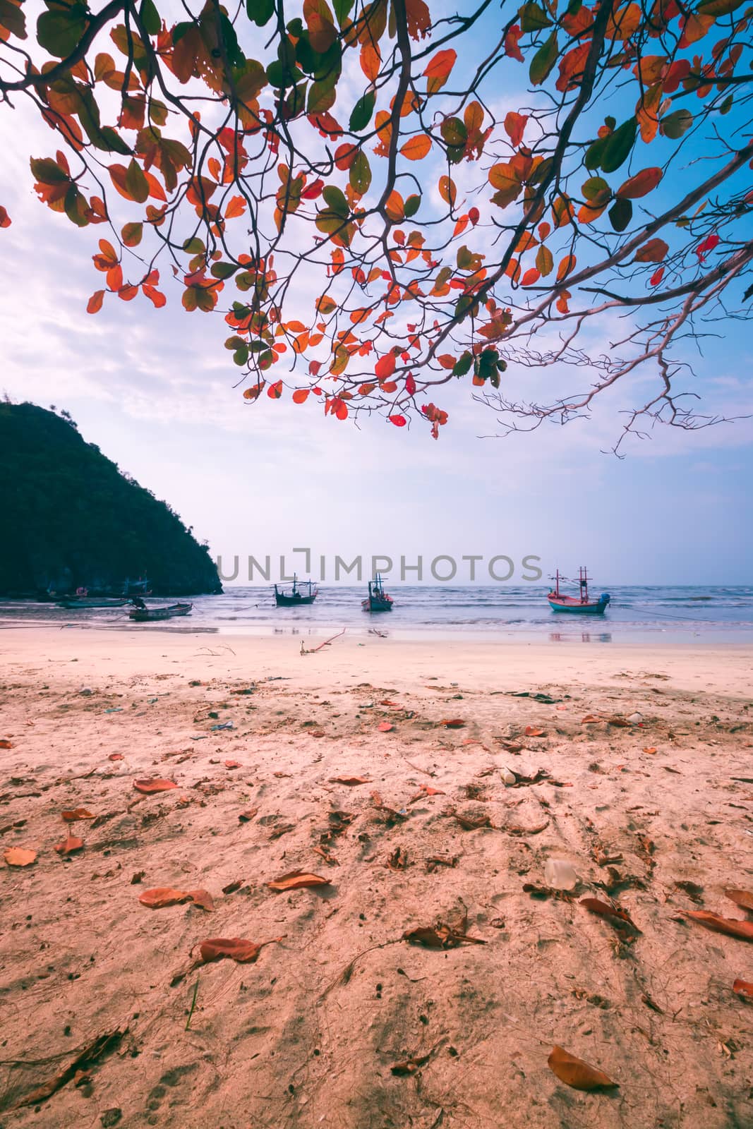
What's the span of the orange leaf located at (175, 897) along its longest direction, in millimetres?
174
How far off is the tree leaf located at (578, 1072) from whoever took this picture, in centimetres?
90.0
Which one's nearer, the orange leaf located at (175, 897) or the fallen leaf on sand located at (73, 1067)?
fallen leaf on sand
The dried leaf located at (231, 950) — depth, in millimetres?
1162
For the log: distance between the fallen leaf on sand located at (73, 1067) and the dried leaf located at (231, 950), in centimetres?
32.1
